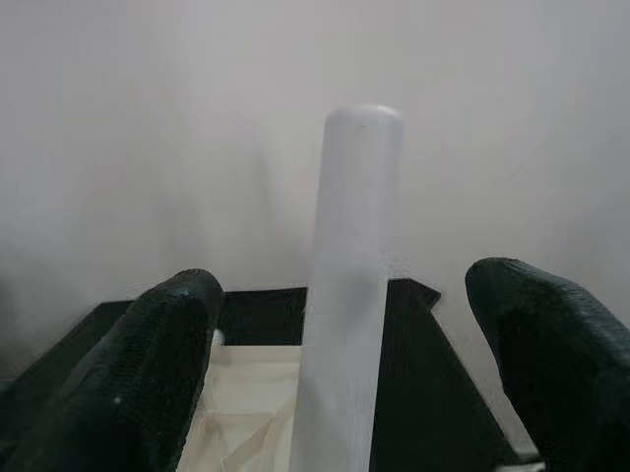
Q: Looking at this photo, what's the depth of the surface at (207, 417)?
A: 21.7 in.
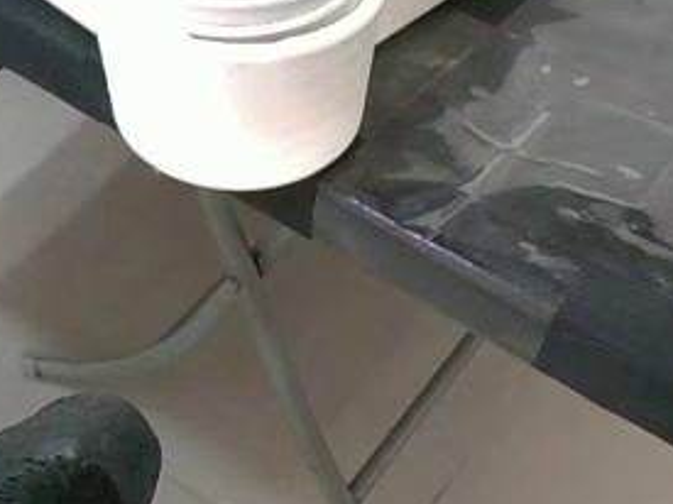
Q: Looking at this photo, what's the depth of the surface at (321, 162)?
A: 9.3 in.
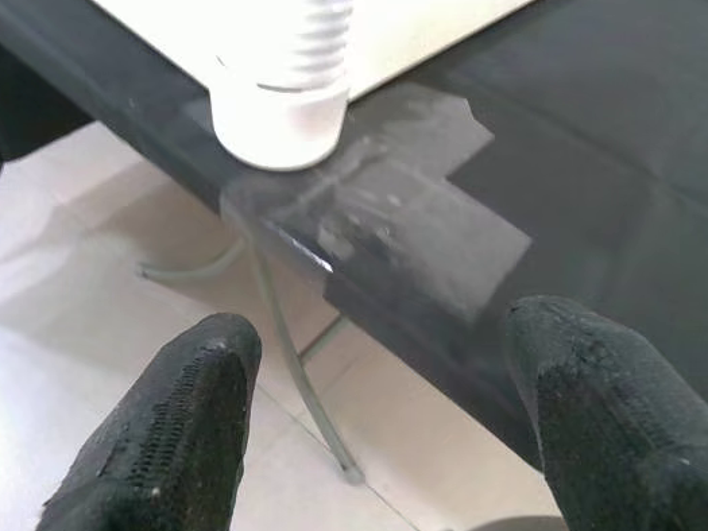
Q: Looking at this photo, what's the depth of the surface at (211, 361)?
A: 3.1 in.
